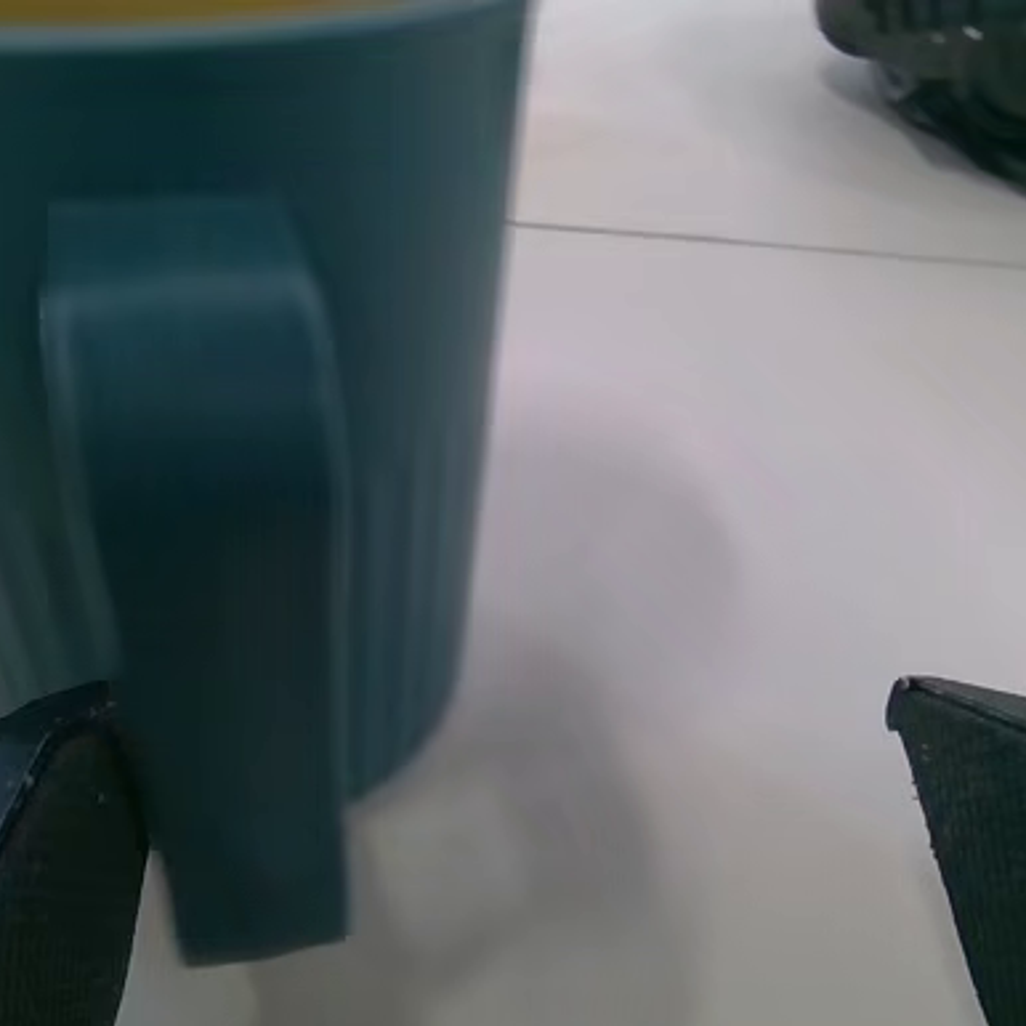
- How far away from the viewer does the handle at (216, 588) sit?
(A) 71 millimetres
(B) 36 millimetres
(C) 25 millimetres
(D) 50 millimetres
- (A) 71 millimetres
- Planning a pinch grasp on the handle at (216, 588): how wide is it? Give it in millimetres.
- 16 millimetres
